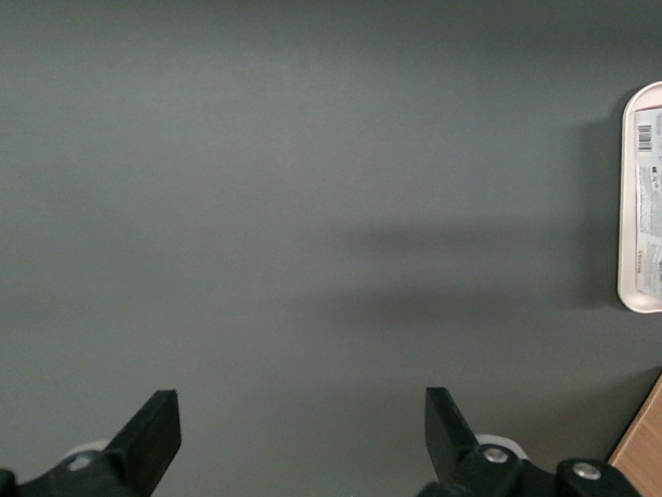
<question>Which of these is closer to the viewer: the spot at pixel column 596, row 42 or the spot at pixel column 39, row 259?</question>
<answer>Closer: the spot at pixel column 596, row 42</answer>
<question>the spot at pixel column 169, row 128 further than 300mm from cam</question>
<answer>Yes.</answer>
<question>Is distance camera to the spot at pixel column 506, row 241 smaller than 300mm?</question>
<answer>No.</answer>
